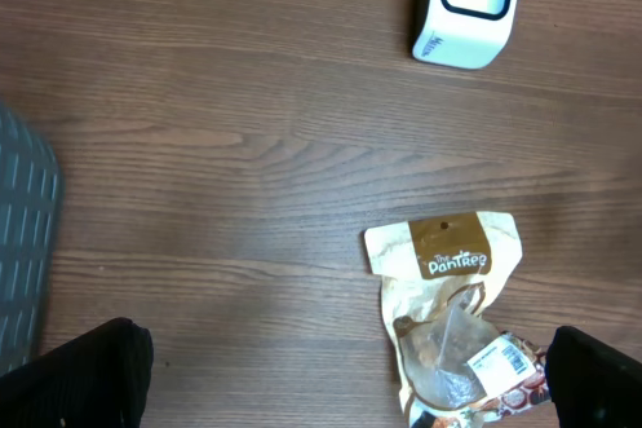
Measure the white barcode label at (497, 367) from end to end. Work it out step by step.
Actual size ≈ 4.6 cm
Opposite edges: (479, 379), (521, 352)
Size in the image = √((521 − 479)² + (379 − 352)²) = 50 px
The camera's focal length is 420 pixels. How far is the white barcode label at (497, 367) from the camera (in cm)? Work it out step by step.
Distance from the camera = focal length × actual size / size in the image = 420 × 4.6 / 50 = 38.6 cm
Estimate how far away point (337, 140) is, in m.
0.435
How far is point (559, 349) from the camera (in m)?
0.091
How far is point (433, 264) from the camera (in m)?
0.396
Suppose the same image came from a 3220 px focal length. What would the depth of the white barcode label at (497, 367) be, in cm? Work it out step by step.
Distance from the camera = focal length × actual size / size in the image = 3220 × 4.6 / 50 = 296.2 cm
